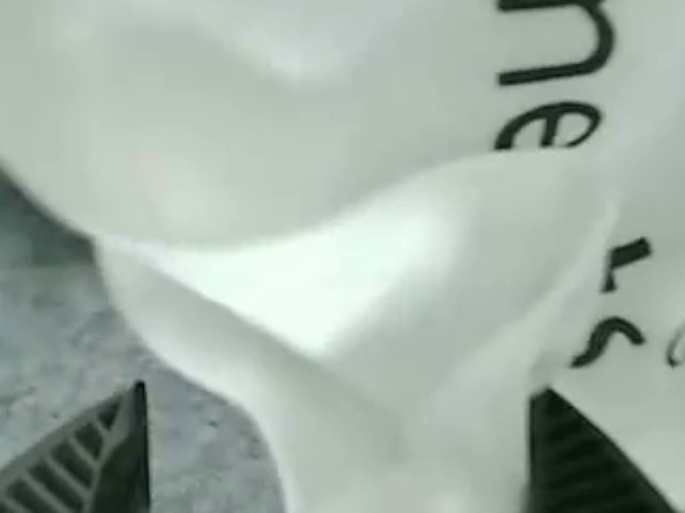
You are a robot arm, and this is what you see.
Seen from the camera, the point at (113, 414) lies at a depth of 5 in.
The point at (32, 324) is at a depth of 5 in.
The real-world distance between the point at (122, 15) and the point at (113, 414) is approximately 2 in.
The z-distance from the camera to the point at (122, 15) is 4 in.
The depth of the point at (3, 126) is 4 in.
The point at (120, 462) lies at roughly 4 in from the camera.
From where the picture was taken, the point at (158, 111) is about 4 in away.
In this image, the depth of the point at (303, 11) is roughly 4 in.
